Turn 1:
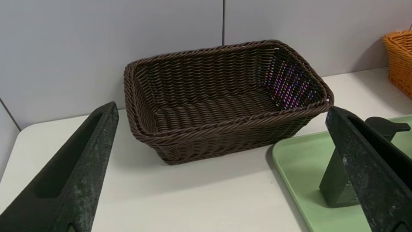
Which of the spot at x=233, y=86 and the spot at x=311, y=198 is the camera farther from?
The spot at x=233, y=86
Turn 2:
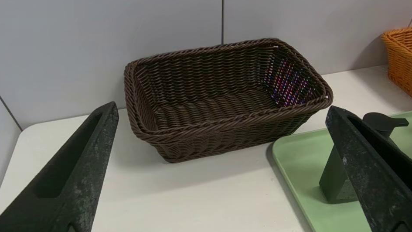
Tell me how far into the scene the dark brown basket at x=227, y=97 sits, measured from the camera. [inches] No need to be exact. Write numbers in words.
Twenty-two inches
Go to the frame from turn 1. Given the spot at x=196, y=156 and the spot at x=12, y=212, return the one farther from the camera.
The spot at x=196, y=156
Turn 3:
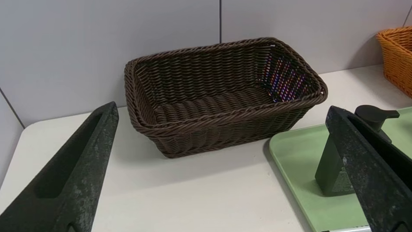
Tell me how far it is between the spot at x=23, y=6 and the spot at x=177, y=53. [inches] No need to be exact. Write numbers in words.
Ten inches
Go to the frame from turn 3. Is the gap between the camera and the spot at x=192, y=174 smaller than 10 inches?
No
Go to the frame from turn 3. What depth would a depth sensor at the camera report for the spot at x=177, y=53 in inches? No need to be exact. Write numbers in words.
Twenty inches
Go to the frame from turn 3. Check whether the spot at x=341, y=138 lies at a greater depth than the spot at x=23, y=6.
No
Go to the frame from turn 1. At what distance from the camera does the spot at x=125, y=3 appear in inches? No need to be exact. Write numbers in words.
Seventeen inches
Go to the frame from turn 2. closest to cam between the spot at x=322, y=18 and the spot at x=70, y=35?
The spot at x=70, y=35
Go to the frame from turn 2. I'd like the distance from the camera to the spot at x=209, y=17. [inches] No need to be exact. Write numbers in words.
Nineteen inches
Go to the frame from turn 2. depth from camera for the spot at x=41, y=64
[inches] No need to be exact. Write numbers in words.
Eighteen inches
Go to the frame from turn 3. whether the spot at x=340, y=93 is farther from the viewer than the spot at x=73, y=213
Yes
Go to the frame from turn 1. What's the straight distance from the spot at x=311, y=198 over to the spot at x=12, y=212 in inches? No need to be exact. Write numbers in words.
Fifteen inches
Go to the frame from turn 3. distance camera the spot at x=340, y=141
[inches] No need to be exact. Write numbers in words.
Four inches
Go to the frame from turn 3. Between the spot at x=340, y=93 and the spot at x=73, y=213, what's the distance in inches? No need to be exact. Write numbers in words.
Twenty-three inches
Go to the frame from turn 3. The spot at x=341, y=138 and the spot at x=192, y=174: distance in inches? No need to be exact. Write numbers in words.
Thirteen inches
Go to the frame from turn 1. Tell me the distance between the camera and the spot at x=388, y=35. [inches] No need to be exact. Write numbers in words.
Twenty-three inches
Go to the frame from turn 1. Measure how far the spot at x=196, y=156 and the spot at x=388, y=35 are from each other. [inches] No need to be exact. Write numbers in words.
Eighteen inches
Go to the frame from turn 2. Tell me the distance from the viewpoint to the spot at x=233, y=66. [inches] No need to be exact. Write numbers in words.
Twenty-one inches
